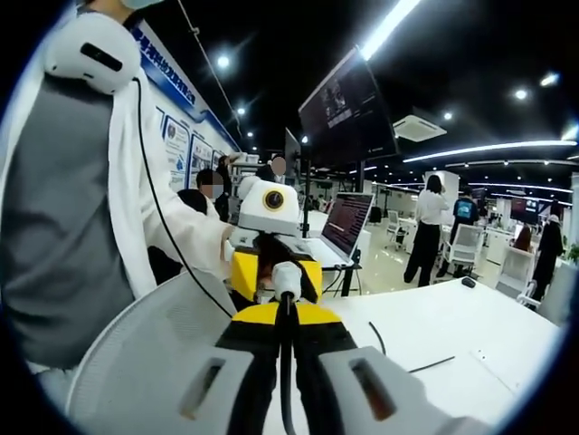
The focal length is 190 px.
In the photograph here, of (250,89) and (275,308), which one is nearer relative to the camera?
(275,308)

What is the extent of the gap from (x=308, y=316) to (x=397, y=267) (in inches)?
141.23

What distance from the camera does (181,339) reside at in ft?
0.67

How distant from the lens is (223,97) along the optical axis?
2767mm

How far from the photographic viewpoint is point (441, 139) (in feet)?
9.89

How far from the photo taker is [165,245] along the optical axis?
1.030 ft

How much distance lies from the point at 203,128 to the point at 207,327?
307.5 centimetres

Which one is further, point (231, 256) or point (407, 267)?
point (407, 267)

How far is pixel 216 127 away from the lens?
3.10 meters

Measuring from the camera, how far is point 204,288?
313 mm

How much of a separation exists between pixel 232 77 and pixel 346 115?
278.0 cm

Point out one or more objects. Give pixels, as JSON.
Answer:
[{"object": "cable", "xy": [285, 366]}]

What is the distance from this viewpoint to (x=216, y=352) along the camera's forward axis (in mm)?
53

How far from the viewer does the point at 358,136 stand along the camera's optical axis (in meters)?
0.55

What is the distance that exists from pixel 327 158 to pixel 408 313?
2.296 ft

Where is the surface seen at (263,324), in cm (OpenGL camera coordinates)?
(-1.2, -5.1, -8.0)

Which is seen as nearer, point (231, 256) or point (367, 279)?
point (231, 256)

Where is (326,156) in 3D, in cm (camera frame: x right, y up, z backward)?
(15.9, 27.2, -79.3)
